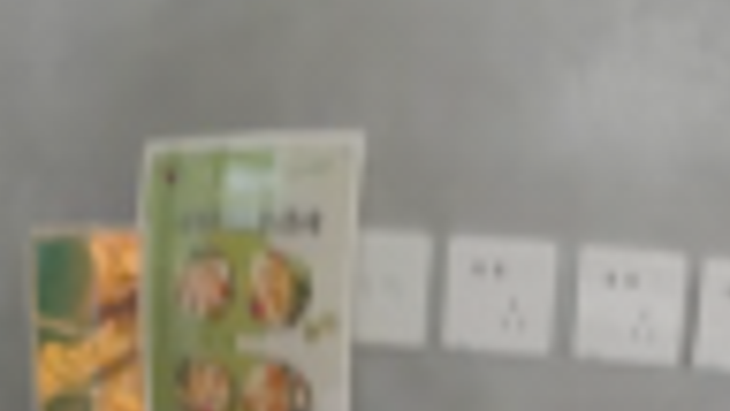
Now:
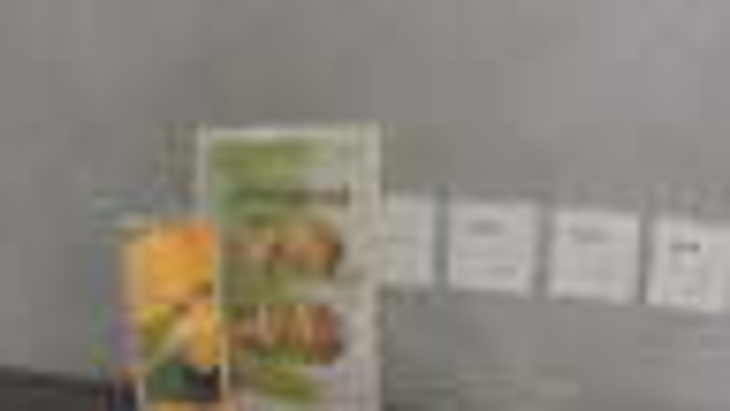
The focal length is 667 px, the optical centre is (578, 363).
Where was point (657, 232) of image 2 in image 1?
[706, 275]
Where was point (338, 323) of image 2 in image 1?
[301, 386]
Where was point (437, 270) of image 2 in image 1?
[430, 322]
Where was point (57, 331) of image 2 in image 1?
out of view
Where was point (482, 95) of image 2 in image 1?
[490, 105]
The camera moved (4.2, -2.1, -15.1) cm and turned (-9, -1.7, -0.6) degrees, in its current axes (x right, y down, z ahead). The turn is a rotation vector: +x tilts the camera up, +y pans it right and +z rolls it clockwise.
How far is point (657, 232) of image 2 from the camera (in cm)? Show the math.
In image 1: (706, 275)
Lens distortion: small
Without the rotation = (706, 275) rotated by (9, 1.7, 0.6) degrees = (733, 166)
Shift in x = 733 - 657 = 76 px
Pixels from centre = 733 - 578 = 155 px
Depth = (focal length * move right - pixels from centre * move ahead) / shift = (667 * 4.2 - 155 * (-15.1)) / 76 = (2801.4 - (-2340.5)) / 76 = 5141.9 / 76 = 67.7 cm
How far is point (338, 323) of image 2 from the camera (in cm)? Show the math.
In image 1: (301, 386)
Lens distortion: too large to triangulate
Depth ~ 64.9 cm
